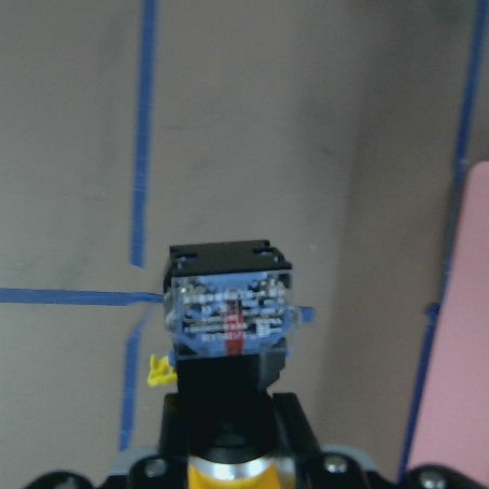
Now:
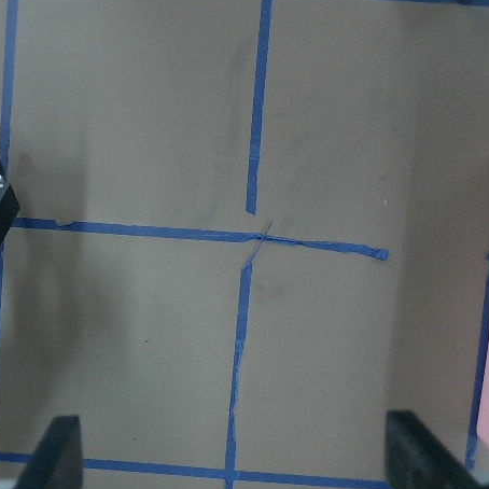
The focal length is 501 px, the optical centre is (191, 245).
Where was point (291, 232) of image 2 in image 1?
hidden
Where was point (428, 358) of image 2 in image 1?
[353, 430]
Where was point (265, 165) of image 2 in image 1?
[156, 199]
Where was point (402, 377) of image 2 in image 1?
hidden
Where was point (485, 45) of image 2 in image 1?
[444, 42]
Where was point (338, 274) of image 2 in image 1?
hidden
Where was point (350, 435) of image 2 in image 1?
out of view
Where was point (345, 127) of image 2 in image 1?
[264, 148]
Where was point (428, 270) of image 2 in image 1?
[359, 329]
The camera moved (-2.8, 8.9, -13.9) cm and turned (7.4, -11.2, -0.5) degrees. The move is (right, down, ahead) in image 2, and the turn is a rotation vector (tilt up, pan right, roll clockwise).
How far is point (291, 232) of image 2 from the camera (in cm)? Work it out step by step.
Same point in image 1: hidden, so can't triangulate
Depth by eye ~ 48.2 cm
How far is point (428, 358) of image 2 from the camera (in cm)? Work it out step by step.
Same point in image 1: (353, 430)
Lens distortion: small
Without the rotation = (353, 430) rotated by (-7.4, 11.2, 0.5) degrees = (483, 532)
Disparity in y = 532 - 358 = 174 px
Pixels from centre = 532 - 245 = 287 px
Depth = (focal length * move down - pixels from centre * move ahead) / disparity = (501 * 8.9 - 287 * (-13.9)) / 174 = (4458.9 - (-3989.3)) / 174 = 8448.2 / 174 = 48.6 cm
